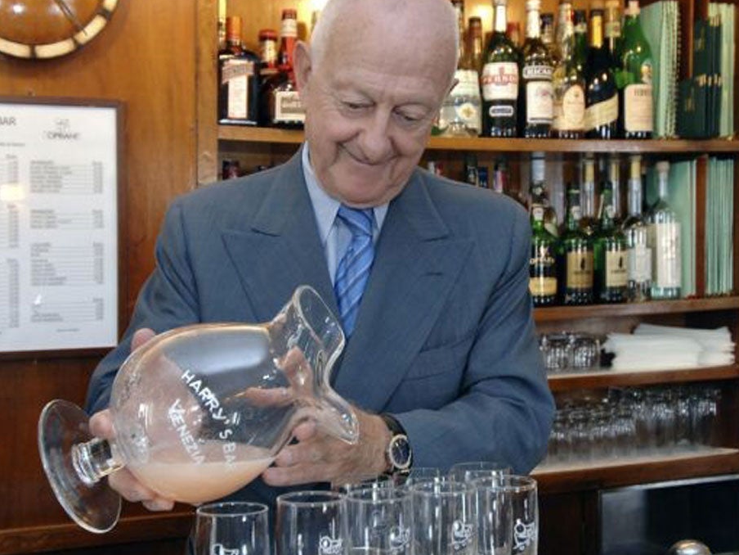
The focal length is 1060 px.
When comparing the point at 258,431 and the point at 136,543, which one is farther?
the point at 136,543

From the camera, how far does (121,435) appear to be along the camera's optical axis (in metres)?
1.12

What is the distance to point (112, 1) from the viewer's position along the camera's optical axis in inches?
99.5

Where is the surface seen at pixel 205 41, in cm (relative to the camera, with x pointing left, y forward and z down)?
(41, 262, -59)

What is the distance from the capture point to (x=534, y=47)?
120 inches

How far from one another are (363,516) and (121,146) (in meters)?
1.73

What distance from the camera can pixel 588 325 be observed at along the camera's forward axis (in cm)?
334

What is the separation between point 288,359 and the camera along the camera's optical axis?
113 centimetres

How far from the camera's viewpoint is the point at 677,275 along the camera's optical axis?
3.19 m

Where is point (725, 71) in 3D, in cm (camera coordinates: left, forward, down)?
(-107, 318, -62)

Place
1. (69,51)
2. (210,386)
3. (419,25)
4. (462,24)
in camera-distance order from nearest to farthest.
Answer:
(210,386) < (419,25) < (69,51) < (462,24)

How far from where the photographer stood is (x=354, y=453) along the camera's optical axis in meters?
1.32

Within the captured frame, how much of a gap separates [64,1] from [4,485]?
117 cm

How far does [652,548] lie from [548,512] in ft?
1.18

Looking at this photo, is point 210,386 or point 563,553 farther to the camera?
point 563,553

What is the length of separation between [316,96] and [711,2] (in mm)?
2108

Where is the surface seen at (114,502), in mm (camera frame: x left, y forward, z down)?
(291, 1204, 256)

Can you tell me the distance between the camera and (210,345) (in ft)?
3.68

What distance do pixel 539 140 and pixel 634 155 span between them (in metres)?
0.41

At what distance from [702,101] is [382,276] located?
69.2 inches

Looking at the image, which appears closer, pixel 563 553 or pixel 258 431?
pixel 258 431

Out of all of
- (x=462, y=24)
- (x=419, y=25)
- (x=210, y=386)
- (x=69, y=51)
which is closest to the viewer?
(x=210, y=386)

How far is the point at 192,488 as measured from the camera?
1138 millimetres
